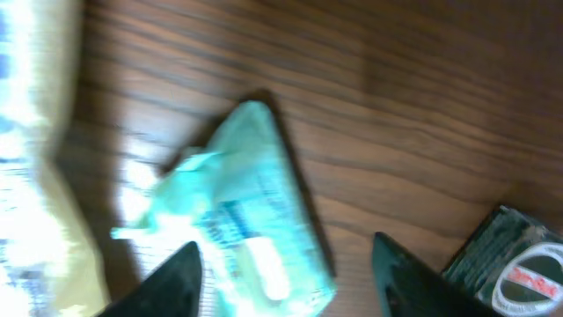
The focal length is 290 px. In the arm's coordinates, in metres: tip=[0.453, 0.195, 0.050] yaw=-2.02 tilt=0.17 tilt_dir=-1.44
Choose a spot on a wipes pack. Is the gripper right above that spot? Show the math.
Wipes pack: at (227, 195)
Where the gripper would land: (267, 208)
Offset right in the image ~ -0.017 m
Offset up in the image ~ 0.008 m
Image right, in the arm's axes = (cos(yaw), sin(yaw)) = (cos(-2.02), sin(-2.02)) = (-0.434, -0.901)
Image up, in the arm's axes = (-sin(yaw), cos(yaw)) = (0.901, -0.434)
Move = offset right * image right + offset up * image up = -0.017 * (-0.434, -0.901) + 0.008 * (0.901, -0.434) = (0.015, 0.012) m
New position = tip + move = (0.453, 0.195) + (0.015, 0.012) = (0.468, 0.207) m
Distance to move = sqrt(0.015**2 + 0.012**2) = 0.019 m
Lined up (within 0.02 m)? 0.019 < 0.02, so yes
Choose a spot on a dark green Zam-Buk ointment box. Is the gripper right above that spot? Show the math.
Dark green Zam-Buk ointment box: at (505, 267)
Where the gripper would land: (267, 208)
Offset right in the image ~ 0.144 m
Offset up in the image ~ -0.054 m
Image right, in the arm's axes = (cos(yaw), sin(yaw)) = (cos(-2.02), sin(-2.02)) = (-0.434, -0.901)
Image up, in the arm's axes = (-sin(yaw), cos(yaw)) = (0.901, -0.434)
Move = offset right * image right + offset up * image up = 0.144 * (-0.434, -0.901) + (-0.054) * (0.901, -0.434) = (-0.111, -0.106) m
New position = tip + move = (0.453, 0.195) + (-0.111, -0.106) = (0.342, 0.089) m
Distance to move = sqrt((-0.111)**2 + (-0.106)**2) = 0.153 m
Lined up (within 0.02 m)? 0.153 >= 0.02, so no
